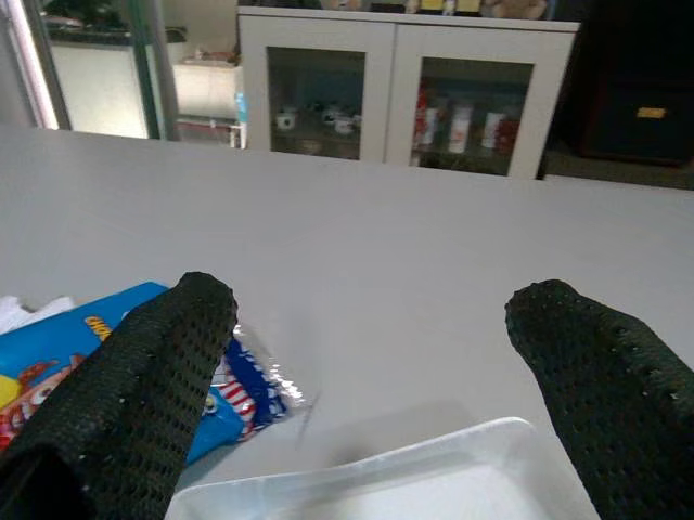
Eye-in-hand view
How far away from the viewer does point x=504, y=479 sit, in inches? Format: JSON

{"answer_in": 6.9}

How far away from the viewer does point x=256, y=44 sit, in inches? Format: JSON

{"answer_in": 38.0}

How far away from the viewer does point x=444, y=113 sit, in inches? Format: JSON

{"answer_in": 38.1}

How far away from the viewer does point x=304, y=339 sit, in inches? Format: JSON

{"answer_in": 10.1}

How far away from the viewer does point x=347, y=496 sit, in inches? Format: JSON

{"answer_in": 6.8}

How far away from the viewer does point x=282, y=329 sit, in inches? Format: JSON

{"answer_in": 10.3}

